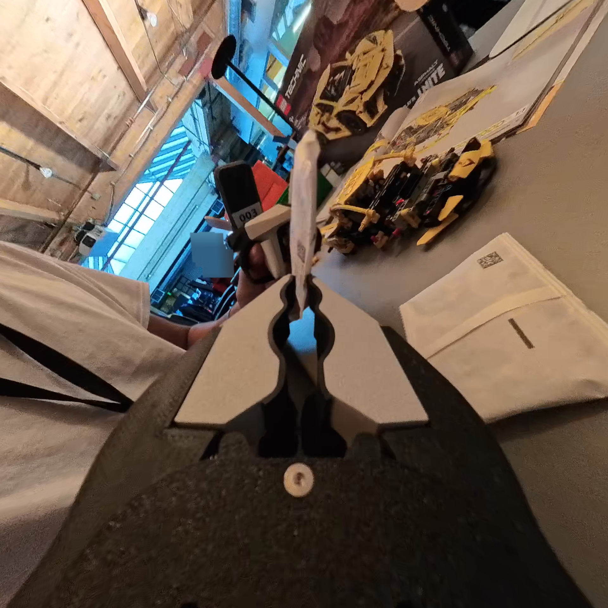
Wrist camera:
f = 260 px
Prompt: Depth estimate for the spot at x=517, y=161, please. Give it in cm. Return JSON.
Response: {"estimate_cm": 20.6}

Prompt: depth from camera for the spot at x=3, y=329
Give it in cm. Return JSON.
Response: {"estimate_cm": 21.6}

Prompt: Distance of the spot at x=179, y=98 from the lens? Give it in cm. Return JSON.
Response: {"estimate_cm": 471.5}

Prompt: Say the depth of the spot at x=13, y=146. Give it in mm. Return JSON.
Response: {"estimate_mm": 3033}

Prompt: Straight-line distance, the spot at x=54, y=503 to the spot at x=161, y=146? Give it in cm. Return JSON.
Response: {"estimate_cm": 619.2}

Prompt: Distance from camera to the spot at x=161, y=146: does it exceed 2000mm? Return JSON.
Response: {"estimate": true}

